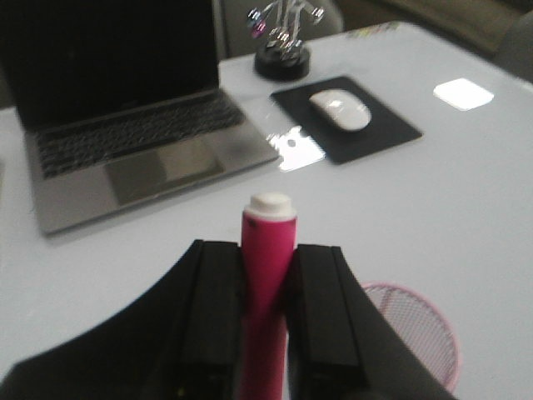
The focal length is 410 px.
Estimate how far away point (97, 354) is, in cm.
6.7
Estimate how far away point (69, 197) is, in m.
0.487
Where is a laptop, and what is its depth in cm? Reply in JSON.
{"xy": [128, 118], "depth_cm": 61.4}
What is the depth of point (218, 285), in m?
0.093
